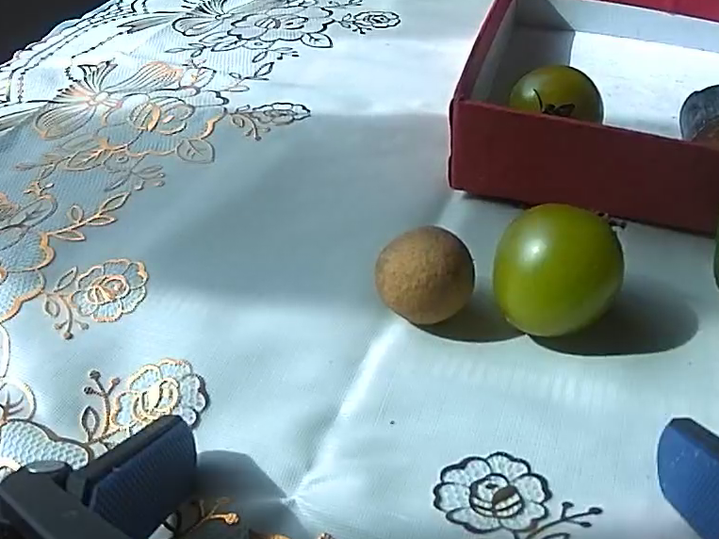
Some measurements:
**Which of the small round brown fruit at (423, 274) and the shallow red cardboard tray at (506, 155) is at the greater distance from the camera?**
It would be the shallow red cardboard tray.

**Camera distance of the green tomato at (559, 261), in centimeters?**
I'd estimate 16.7 centimeters.

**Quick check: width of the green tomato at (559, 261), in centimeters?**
Around 3.3 centimeters across.

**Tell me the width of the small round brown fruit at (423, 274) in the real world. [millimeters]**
About 25 millimeters.

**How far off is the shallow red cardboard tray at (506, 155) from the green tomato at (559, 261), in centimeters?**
Somewhere around 6.3 centimeters.

